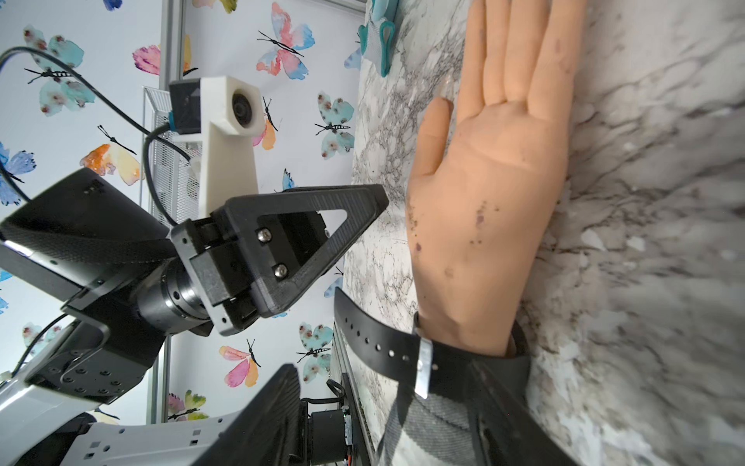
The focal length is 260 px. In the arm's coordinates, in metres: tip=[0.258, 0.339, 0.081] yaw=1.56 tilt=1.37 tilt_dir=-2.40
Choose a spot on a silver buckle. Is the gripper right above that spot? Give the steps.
Silver buckle: pixel (423, 364)
Where the gripper would land: (452, 376)
Error right in the image ≈ -0.006 m
Error up in the image ≈ 0.003 m
Image right, in the arm's axes = (cos(yaw), sin(yaw)) = (cos(1.56), sin(1.56)) = (0.011, 1.000)
Image up, in the arm's axes = (-sin(yaw), cos(yaw)) = (-1.000, 0.011)
Move = error right · image right + error up · image up = -0.006 · (0.011, 1.000) + 0.003 · (-1.000, 0.011) = (-0.003, -0.006) m
New position = tip + move = (0.258, 0.339) + (-0.003, -0.006) = (0.255, 0.333) m
Distance to move = √((-0.003)² + (-0.006)²) = 0.007 m
Lined up (within 0.02 m)? 0.007 < 0.02, so yes
